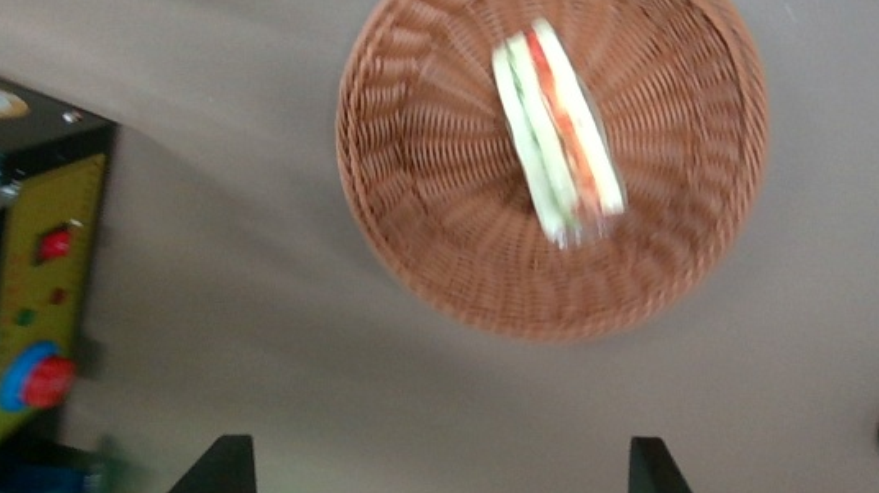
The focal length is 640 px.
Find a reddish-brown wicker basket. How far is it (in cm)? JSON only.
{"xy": [660, 45], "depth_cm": 44.8}
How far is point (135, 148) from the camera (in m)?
0.496
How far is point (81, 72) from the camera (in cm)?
47.7
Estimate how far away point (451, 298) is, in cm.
48.3
